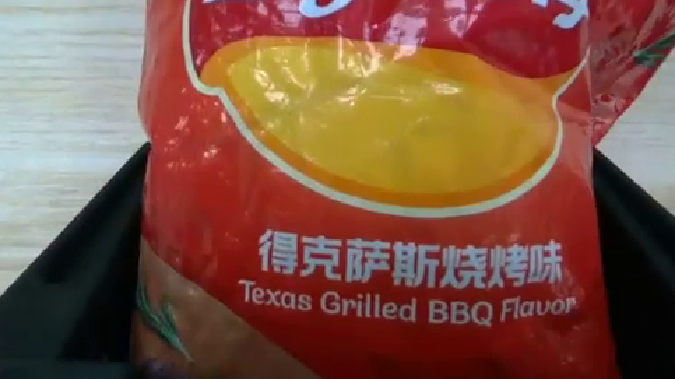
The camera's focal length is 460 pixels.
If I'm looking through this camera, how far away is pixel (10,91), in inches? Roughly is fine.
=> Roughly 6 in.
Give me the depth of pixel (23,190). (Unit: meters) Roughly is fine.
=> Roughly 0.14 m.
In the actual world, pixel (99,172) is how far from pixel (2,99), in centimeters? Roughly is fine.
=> Roughly 4 cm.
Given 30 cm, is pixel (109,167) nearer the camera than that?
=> Yes.
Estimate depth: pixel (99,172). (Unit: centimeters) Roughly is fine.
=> Roughly 14 cm.
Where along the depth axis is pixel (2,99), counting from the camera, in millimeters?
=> Roughly 143 mm.
